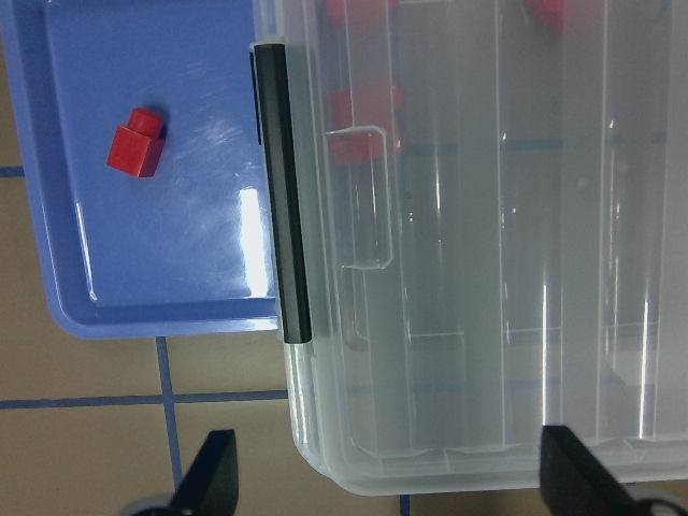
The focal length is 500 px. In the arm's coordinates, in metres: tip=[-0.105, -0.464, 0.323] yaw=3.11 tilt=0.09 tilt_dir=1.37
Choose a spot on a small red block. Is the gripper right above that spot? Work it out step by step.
Small red block: pixel (137, 142)
Spot straight below the gripper: (364, 252)
Offset right in the picture: about -0.200 m
Offset up in the picture: about 0.106 m
Picture right, in the arm's axes = (cos(yaw), sin(yaw)) = (cos(3.11), sin(3.11)) = (-1.000, 0.032)
Picture up, in the arm's axes = (-sin(yaw), cos(yaw)) = (-0.032, -1.000)
Move = offset right * picture right + offset up * picture up = -0.200 * (-1.000, 0.032) + 0.106 * (-0.032, -1.000) = (0.197, -0.112) m
Goal = tip + move = (-0.105, -0.464) + (0.197, -0.112) = (0.092, -0.576) m
Length of the move = sqrt(0.197^2 + (-0.112)^2) = 0.227 m
Lined up (within 0.02 m)? 0.227 >= 0.02, so no
